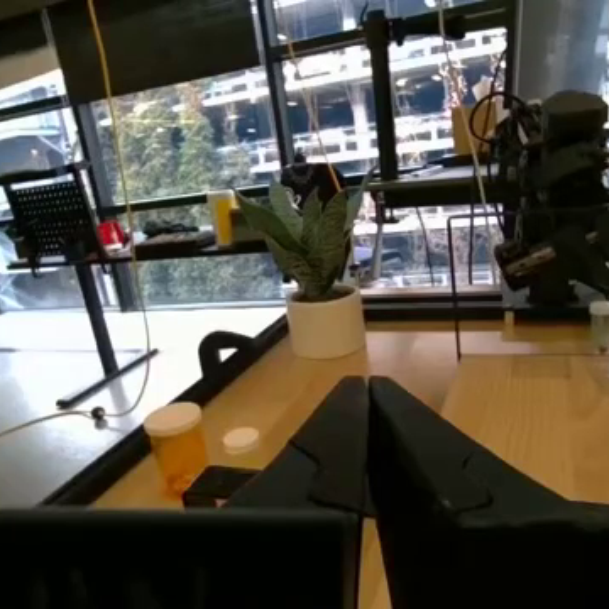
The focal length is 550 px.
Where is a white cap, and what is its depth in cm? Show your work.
Pixel: (175, 416)
Opposite edges: (144, 429), (200, 410)
Apparent size = √((200 - 144)² + (429 - 410)²) = 59 px
Physical size ≈ 4.7 cm
Depth = focal length × physical size / apparent size = 550 × 4.7 / 59 = 43.8 cm
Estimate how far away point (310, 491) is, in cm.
6.1
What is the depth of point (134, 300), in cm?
364.5
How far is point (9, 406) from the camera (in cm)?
254.0
